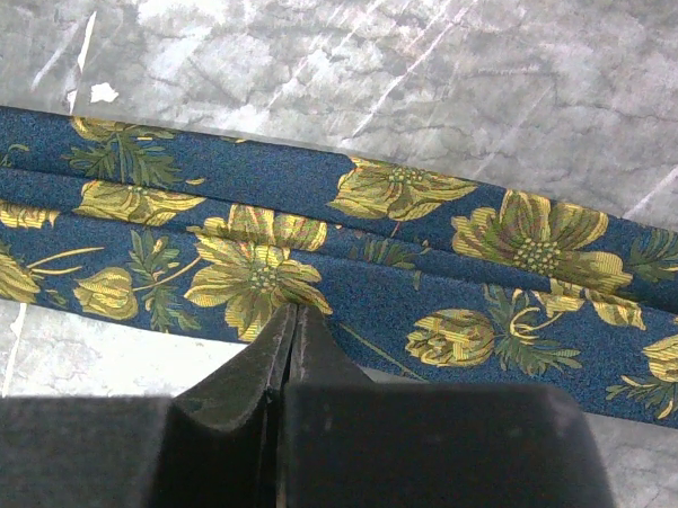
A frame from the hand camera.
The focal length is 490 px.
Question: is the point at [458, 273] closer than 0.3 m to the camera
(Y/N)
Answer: Y

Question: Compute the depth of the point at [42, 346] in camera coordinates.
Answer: 0.161 m

